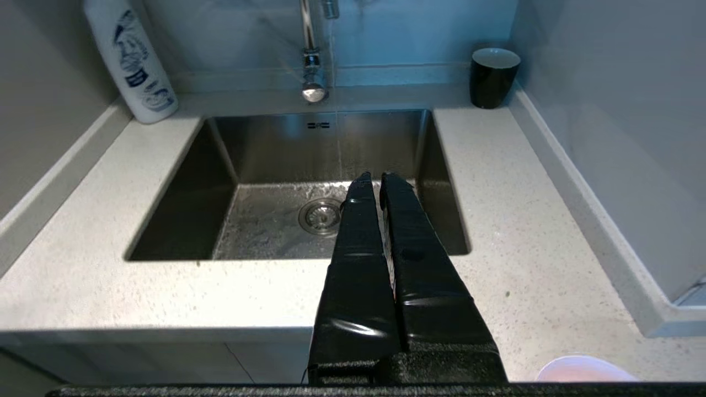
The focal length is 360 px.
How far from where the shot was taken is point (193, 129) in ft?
2.414

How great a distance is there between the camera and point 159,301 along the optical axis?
44.9cm

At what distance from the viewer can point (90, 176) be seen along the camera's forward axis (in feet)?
2.075

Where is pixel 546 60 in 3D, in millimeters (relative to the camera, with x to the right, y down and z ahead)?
(331, -244, 607)

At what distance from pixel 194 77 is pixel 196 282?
551 mm

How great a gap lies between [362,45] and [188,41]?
14.81 inches

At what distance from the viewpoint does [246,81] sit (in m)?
0.822

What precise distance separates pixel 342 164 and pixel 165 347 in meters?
0.526

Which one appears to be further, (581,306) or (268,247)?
(268,247)

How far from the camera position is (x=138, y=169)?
64.2 cm

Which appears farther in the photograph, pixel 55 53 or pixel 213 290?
pixel 55 53

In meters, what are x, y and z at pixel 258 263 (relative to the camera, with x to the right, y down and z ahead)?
(-0.130, 0.083, 0.482)

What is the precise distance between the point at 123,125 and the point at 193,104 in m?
0.148

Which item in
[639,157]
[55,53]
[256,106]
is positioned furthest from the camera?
[256,106]

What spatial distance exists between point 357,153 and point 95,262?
1.778ft

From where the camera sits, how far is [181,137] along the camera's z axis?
715mm

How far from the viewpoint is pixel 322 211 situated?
83.7 centimetres

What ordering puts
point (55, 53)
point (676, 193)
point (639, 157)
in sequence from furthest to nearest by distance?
point (55, 53), point (639, 157), point (676, 193)

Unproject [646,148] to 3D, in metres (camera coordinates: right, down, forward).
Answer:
(0.329, -0.061, 0.396)

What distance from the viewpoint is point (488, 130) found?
0.677 metres

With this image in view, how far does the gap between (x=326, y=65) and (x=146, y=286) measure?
565 mm

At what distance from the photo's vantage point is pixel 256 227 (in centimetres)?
80.7

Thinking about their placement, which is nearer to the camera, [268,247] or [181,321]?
[181,321]
